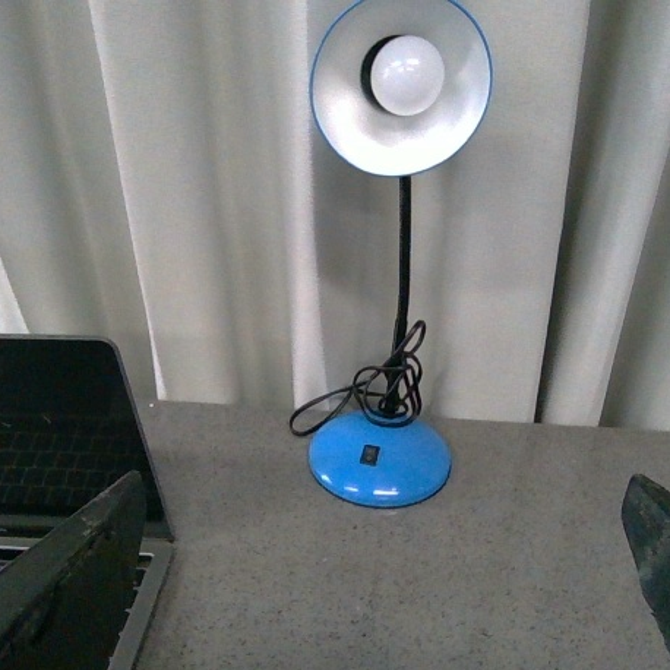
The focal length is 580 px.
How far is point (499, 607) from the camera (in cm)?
42.7
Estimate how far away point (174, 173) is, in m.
0.533
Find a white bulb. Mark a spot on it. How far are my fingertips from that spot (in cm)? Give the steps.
Where the fingertips would meet: at (371, 489), depth ≈ 10.0 cm
White bulb: at (401, 76), depth ≈ 37.2 cm
Ahead = object depth − fingertip depth = 37.2 − 10.0 = 27.2 cm
Right of the fingertips ≈ 4.1 cm
Down from the fingertips ≈ -20.4 cm
Total distance = √(ahead² + right² + down²) = √(27.2² + 4.1² + (-20.4)²) = 34.2 cm
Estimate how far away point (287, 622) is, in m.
0.416
